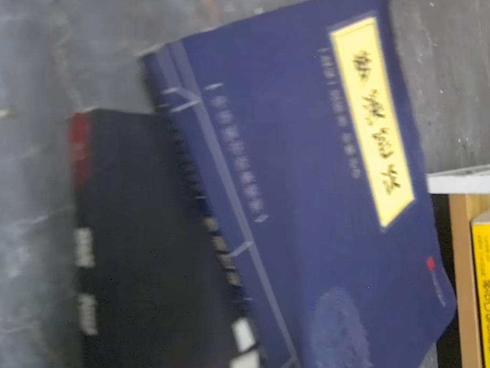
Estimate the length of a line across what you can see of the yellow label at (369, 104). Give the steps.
Physical size ≈ 9.1 cm
Opposite edges: (352, 23), (395, 218)
Size in pixels = √((395 − 352)² + (218 − 23)²) = 200 px
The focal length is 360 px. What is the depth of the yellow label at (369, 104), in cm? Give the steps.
Distance from the camera = focal length × physical size / size in pixels = 360 × 9.1 / 200 = 16.4 cm
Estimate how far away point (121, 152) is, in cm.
10.5
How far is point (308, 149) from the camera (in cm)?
14.5
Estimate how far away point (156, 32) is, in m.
0.13
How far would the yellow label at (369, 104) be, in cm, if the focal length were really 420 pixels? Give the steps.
Distance from the camera = focal length × physical size / size in pixels = 420 × 9.1 / 200 = 19.1 cm
